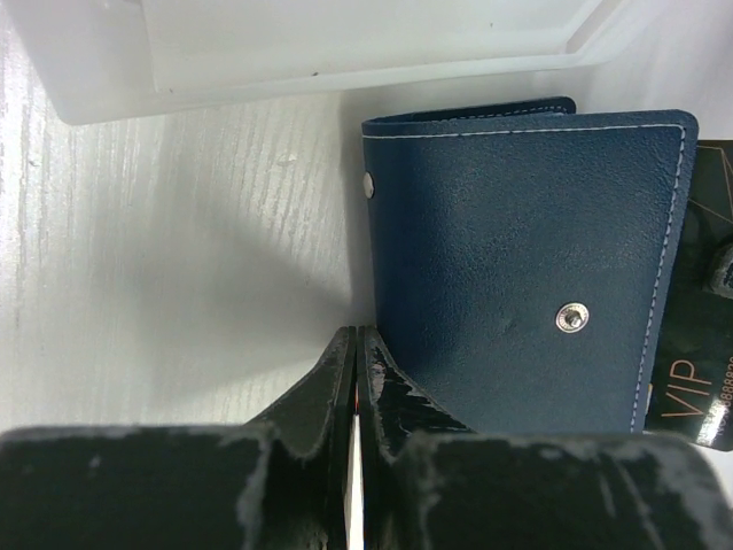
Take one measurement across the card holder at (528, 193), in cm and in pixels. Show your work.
Physical size ≈ 7.5 cm
Edges: (374, 265), (671, 265)
Apparent size = 671 − 374 = 297 px
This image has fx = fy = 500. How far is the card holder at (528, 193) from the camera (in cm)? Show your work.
Distance from the camera = focal length × physical size / apparent size = 500 × 7.5 / 297 = 12.6 cm
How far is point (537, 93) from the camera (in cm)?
15.2
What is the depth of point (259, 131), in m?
0.122
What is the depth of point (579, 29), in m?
0.151
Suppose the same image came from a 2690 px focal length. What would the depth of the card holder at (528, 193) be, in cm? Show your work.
Distance from the camera = focal length × physical size / apparent size = 2690 × 7.5 / 297 = 67.9 cm
